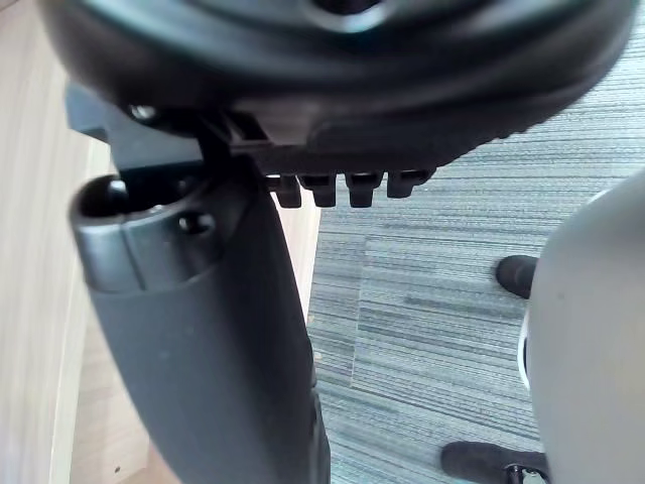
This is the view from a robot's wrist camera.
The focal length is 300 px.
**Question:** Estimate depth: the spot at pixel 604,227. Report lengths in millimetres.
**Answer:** 172mm

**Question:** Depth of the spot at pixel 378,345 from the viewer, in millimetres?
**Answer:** 595mm

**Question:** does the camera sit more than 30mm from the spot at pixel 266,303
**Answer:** yes

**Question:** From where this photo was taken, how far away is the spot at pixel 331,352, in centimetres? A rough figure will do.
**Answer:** 63cm

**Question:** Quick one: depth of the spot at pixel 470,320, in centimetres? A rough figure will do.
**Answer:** 53cm

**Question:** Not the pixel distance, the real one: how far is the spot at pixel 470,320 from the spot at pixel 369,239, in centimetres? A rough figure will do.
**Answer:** 24cm

